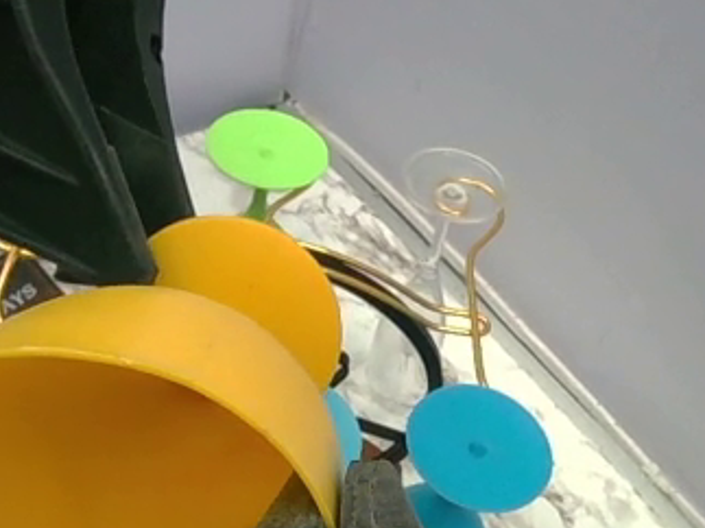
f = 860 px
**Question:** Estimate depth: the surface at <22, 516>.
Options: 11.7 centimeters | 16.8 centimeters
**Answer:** 16.8 centimeters

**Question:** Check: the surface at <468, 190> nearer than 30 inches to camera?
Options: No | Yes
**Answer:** Yes

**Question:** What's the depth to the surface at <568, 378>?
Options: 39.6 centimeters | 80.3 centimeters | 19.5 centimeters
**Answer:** 80.3 centimeters

